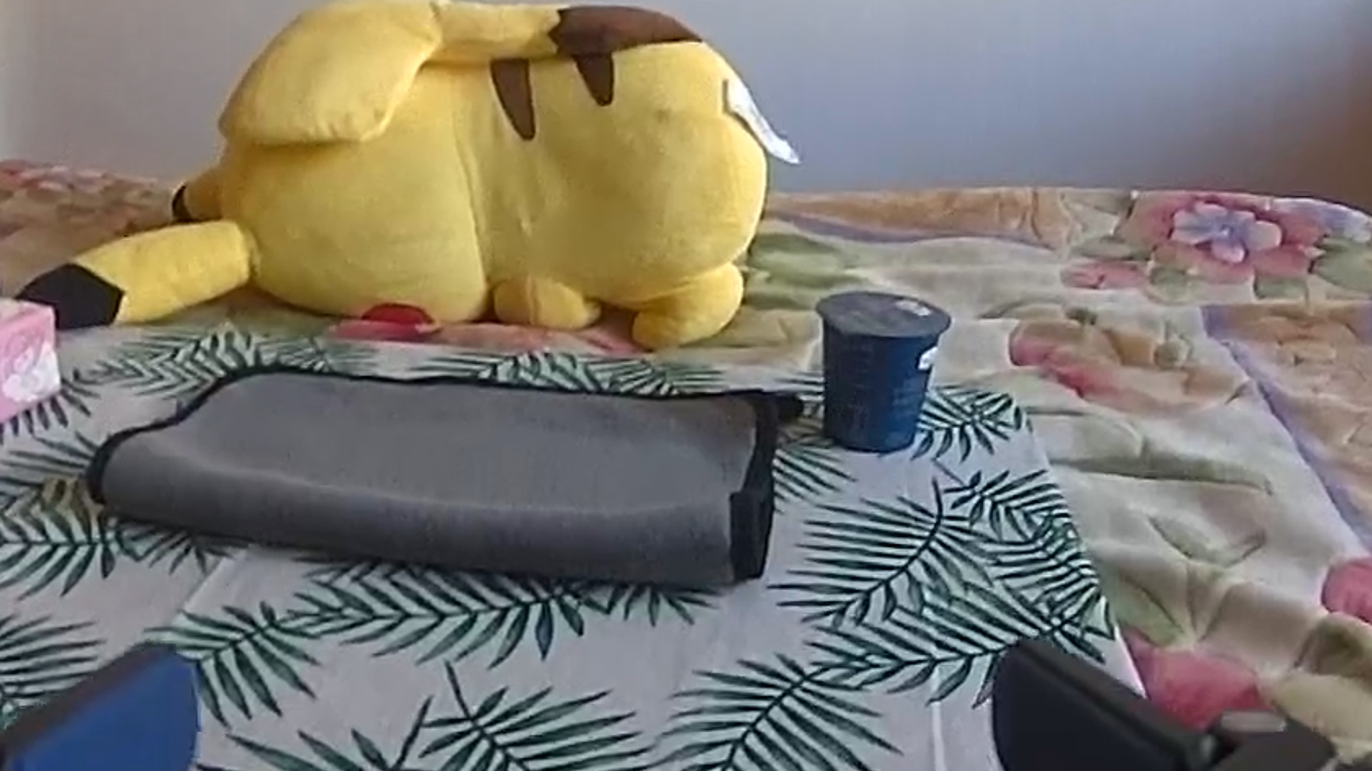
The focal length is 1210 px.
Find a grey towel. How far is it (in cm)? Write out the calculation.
Pixel: (381, 469)
Edges: (96, 461), (771, 492)
Size in pixels = √((771 − 96)² + (492 − 461)²) = 676 px
True size ≈ 30.5 cm
Distance = focal length × true size / size in pixels = 1210 × 30.5 / 676 = 54.6 cm
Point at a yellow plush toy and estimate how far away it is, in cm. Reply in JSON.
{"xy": [453, 160], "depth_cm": 80.3}
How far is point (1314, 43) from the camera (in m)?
1.588
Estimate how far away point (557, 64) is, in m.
0.813
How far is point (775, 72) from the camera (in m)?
1.770
